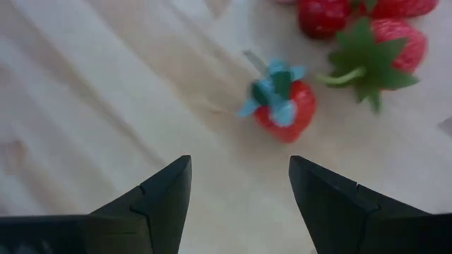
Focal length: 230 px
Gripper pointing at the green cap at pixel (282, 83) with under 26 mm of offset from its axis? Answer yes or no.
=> No
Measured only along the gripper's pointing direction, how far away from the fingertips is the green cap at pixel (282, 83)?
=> 0.7 cm
